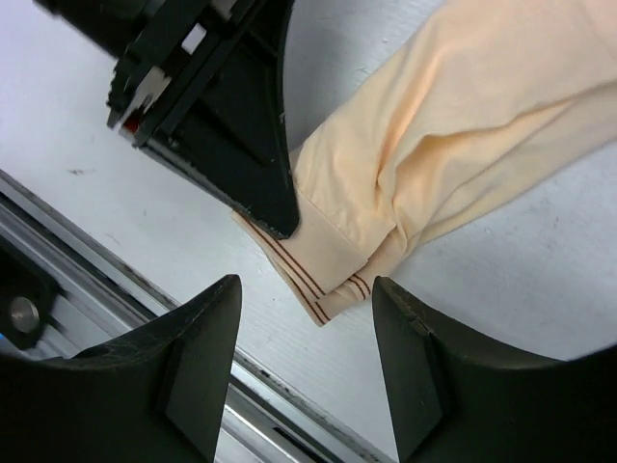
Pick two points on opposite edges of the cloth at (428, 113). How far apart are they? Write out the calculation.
Physical span ≈ 9.6 cm
Endpoints: (392, 57), (490, 209)
Span in pixels = √((490 - 392)² + (209 - 57)²) = 181 px
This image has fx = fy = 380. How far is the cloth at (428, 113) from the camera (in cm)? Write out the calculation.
Distance from the camera = focal length × physical span / span in pixels = 380 × 9.6 / 181 = 20.2 cm
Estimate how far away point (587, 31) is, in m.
0.179
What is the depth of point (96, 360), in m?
0.067
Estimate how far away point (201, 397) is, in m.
0.097
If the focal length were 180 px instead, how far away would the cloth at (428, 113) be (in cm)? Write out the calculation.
Distance from the camera = focal length × physical span / span in pixels = 180 × 9.6 / 181 = 9.5 cm
